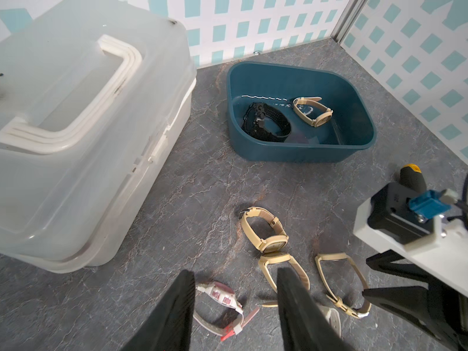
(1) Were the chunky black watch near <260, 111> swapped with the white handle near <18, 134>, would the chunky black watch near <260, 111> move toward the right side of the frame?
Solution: no
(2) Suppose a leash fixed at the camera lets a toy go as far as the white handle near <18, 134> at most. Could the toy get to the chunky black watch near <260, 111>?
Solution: no
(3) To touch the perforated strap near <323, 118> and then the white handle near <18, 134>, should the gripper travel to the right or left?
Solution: left
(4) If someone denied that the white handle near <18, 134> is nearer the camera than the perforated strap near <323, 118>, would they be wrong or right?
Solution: wrong
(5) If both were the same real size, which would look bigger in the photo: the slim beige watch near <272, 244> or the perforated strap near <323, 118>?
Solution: the slim beige watch
